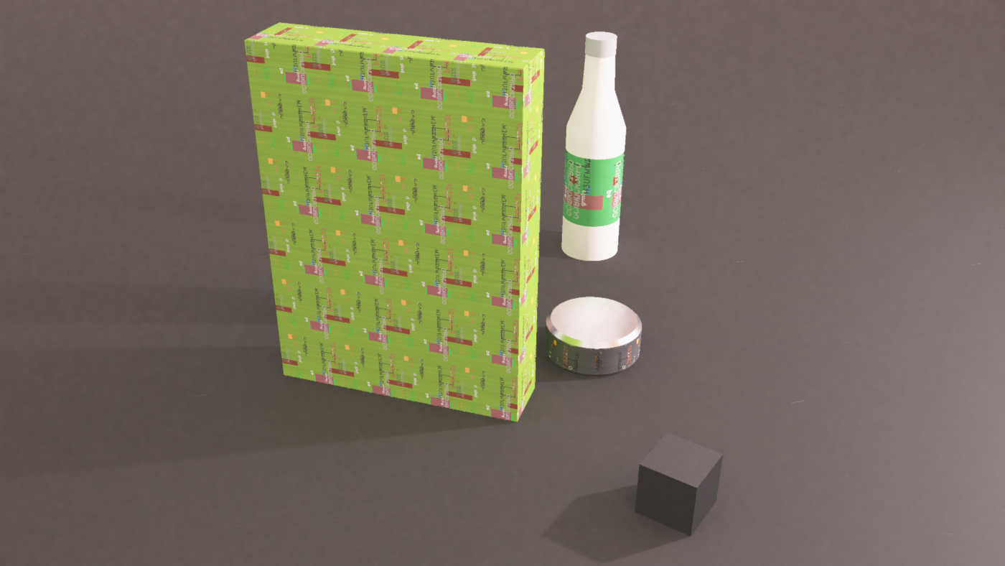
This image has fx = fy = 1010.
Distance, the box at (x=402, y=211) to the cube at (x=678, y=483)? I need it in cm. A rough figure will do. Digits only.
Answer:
28
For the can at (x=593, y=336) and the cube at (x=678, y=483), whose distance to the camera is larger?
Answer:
can
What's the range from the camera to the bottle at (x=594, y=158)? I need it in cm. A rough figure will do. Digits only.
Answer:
101
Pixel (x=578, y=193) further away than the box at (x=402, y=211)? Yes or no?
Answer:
Yes.
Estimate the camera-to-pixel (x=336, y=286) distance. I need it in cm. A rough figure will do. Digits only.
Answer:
81
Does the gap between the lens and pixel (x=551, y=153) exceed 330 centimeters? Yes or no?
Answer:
No.
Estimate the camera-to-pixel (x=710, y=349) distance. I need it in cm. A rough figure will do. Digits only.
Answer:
92
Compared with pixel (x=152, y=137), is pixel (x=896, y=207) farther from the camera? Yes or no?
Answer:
No.
